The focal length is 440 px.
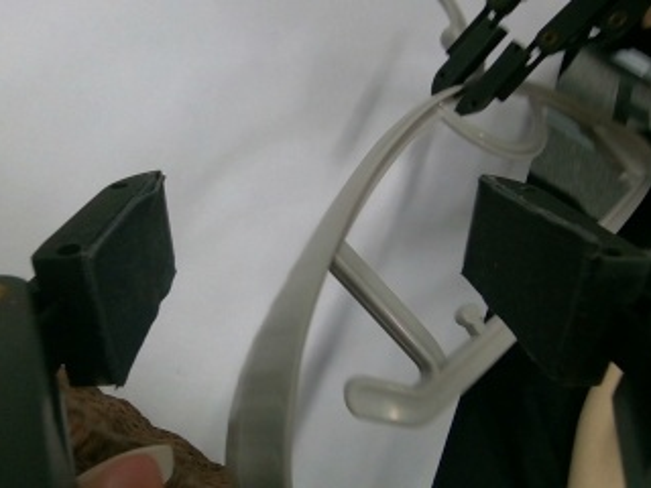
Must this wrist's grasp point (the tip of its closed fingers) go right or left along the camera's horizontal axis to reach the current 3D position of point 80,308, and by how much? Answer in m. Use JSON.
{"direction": "left", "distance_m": 0.039}

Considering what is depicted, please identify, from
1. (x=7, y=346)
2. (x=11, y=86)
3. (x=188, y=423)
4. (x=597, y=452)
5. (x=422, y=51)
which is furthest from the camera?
(x=422, y=51)

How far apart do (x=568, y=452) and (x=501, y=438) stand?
42 mm

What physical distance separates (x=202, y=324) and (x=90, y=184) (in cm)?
10.1

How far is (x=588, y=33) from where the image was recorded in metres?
0.19

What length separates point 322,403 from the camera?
0.23m

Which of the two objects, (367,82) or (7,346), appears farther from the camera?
(367,82)

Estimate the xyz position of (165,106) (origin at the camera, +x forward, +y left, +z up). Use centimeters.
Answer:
(27.0, 10.0, 8.6)

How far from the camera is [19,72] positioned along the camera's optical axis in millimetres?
249

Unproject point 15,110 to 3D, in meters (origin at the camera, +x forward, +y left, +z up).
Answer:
(0.240, 0.178, 0.077)

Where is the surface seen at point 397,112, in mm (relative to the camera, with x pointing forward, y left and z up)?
(325, -52, 95)

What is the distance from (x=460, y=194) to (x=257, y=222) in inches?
5.77

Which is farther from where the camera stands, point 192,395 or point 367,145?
point 367,145

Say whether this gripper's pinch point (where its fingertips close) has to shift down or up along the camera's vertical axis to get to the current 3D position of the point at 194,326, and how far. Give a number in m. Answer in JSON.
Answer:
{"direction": "down", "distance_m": 0.048}

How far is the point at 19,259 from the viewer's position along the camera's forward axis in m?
0.21

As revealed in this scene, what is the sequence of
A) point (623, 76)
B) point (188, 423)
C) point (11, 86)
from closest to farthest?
point (188, 423) < point (11, 86) < point (623, 76)

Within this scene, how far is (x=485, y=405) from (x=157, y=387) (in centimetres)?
24.0

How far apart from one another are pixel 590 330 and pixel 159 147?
0.792 ft

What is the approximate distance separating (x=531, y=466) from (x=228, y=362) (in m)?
0.23

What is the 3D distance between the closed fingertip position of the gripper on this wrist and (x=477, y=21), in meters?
0.15

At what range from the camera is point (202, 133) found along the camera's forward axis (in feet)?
0.89

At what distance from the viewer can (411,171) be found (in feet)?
1.01

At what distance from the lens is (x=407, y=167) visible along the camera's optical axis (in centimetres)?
30.9

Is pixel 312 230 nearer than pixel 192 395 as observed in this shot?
No

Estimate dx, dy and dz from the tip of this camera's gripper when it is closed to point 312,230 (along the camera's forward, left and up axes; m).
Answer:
(0.162, 0.006, 0.004)

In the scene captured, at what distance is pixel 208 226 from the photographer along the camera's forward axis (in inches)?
9.86

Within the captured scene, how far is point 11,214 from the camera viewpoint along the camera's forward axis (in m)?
0.22
